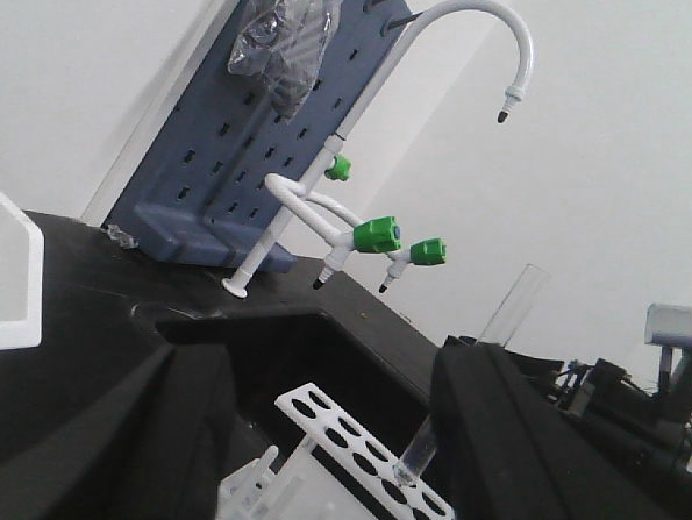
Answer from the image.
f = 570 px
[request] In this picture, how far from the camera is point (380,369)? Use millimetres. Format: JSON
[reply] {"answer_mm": 1040}
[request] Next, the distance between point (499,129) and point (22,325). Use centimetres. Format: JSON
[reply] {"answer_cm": 122.1}
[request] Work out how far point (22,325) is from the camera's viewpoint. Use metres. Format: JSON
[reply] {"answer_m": 0.372}
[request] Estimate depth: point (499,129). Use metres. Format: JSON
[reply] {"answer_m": 1.383}
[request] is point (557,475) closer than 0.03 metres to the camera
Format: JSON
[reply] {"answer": false}
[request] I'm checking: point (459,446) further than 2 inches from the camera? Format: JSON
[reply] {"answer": true}
